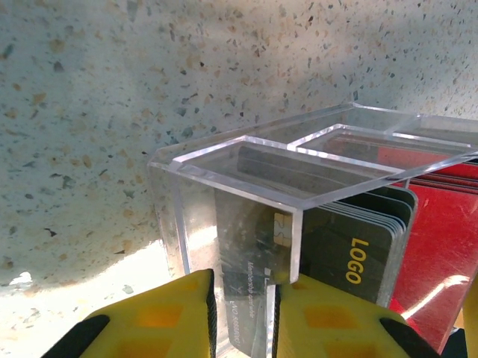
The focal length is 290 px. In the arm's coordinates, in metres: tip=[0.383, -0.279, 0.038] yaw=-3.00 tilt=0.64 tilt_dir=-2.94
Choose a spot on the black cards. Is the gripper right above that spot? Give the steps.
Black cards: pixel (351, 253)
Spot straight below the gripper: (242, 285)
Offset right in the picture ≈ 0.021 m
Offset up in the picture ≈ 0.016 m
Picture right, in the arm's axes = (cos(yaw), sin(yaw)) = (cos(-3.00), sin(-3.00)) = (-0.990, -0.141)
Picture up, in the arm's axes = (-sin(yaw), cos(yaw)) = (0.141, -0.990)
Move = offset right × picture right + offset up × picture up = 0.021 × (-0.990, -0.141) + 0.016 × (0.141, -0.990) = (-0.019, -0.019) m
Target = tip + move = (0.383, -0.279) + (-0.019, -0.019) = (0.364, -0.298) m
Length of the move = √((-0.019)² + (-0.019)²) = 0.027 m
Lined up (within 0.02 m)? 0.027 ≥ 0.02, so no
